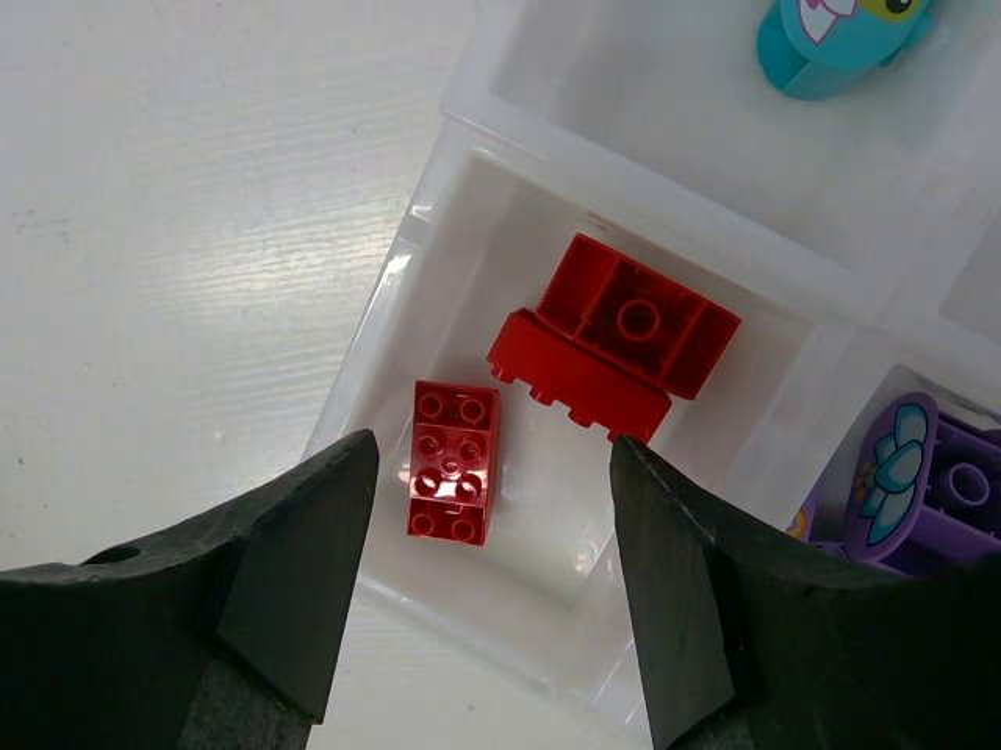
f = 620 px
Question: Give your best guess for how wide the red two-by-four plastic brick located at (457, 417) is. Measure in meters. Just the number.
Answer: 0.032

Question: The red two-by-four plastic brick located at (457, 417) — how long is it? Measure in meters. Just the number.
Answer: 0.061

